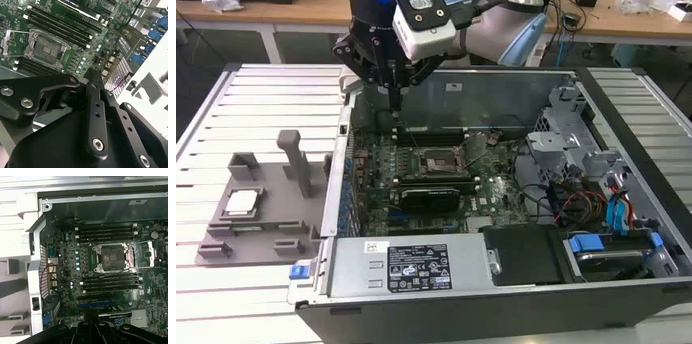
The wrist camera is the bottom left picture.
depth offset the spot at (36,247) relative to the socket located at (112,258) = -13.7cm
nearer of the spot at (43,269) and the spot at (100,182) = The spot at (43,269)
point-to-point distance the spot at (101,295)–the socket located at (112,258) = 10.1cm
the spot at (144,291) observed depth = 36.0cm
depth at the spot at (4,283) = 26.8cm
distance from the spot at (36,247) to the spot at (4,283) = 11.4cm
